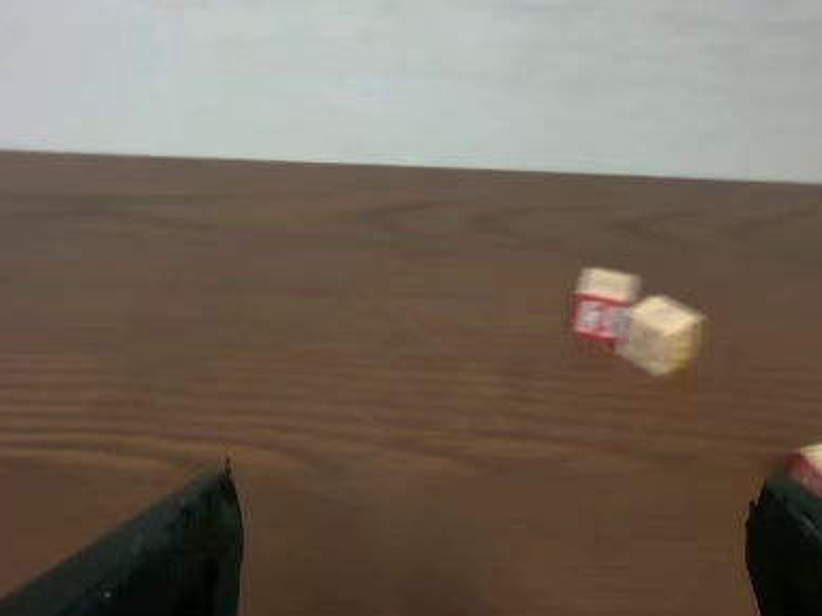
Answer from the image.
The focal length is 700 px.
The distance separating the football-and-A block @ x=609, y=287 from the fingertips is 0.32 m.
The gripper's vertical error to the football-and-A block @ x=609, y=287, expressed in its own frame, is 0.12 m down.
